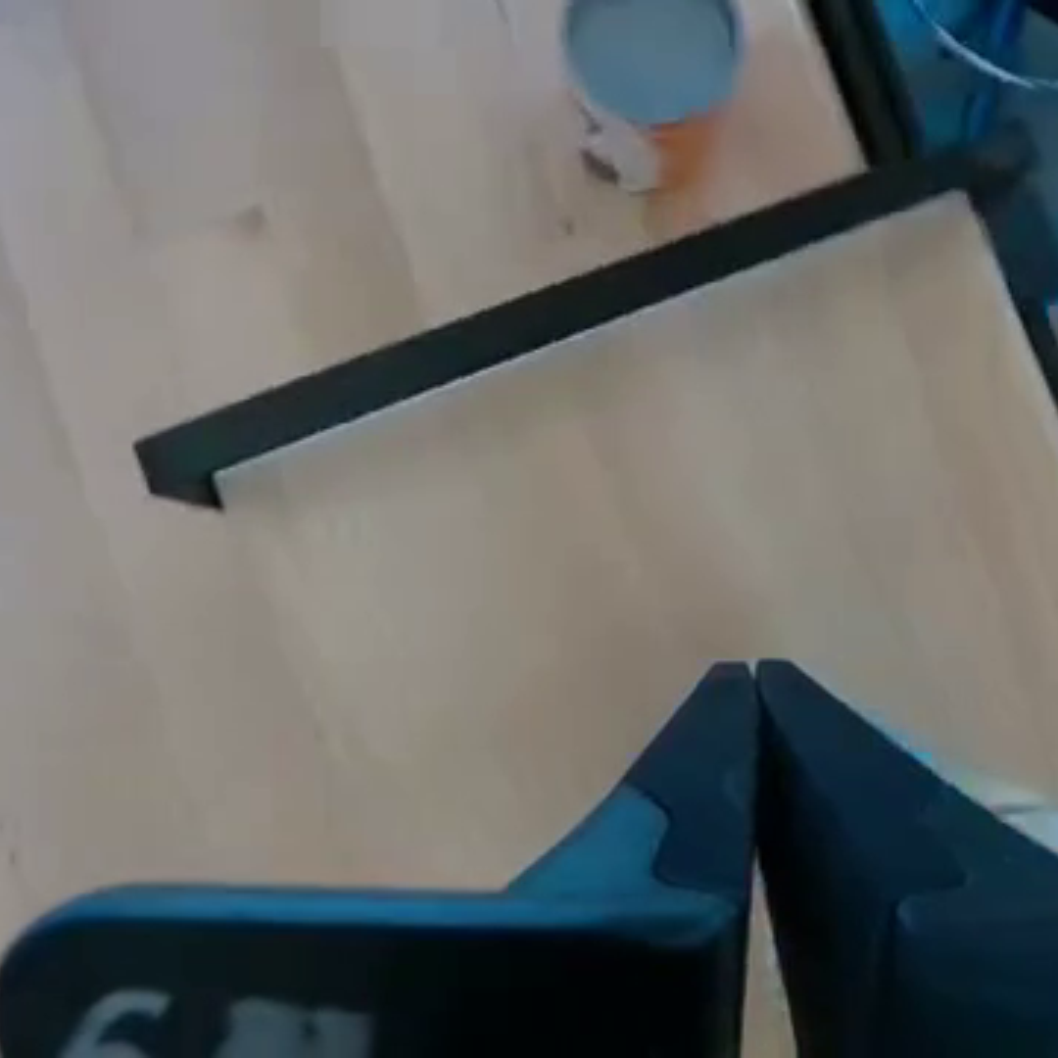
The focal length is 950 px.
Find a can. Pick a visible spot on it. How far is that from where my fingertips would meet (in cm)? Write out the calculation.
Where the fingertips would meet: at (745, 705), depth ≈ 11.0 cm
Can: at (653, 48), depth ≈ 33.6 cm
Forward = object depth − fingertip depth = 33.6 − 11.0 = 22.6 cm
Right of the fingertips ≈ -1.1 cm
Down from the fingertips ≈ -19.4 cm
Distance = √(forward² + right² + down²) = √(22.6² + (-1.1)² + (-19.4)²) = 29.8 cm
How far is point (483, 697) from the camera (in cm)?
22.1
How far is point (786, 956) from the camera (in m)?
0.089
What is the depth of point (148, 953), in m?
0.035
